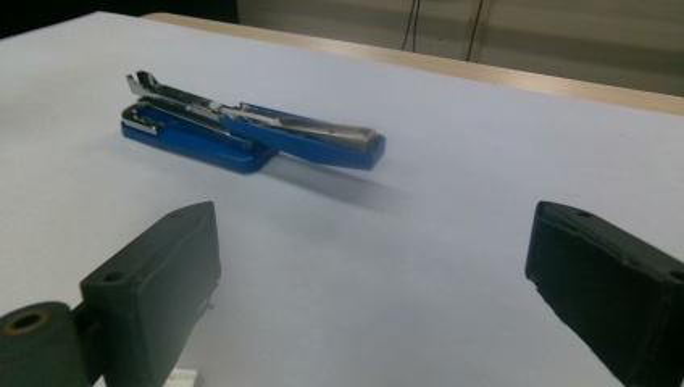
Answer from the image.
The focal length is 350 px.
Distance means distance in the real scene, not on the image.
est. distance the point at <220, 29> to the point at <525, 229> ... 525mm
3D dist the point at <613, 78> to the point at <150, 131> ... 1497mm
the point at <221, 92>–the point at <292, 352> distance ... 263mm
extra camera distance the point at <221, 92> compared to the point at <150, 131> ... 71mm
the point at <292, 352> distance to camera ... 152mm
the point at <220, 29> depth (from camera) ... 540mm
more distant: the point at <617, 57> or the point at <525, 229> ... the point at <617, 57>
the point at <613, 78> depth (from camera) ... 1218mm
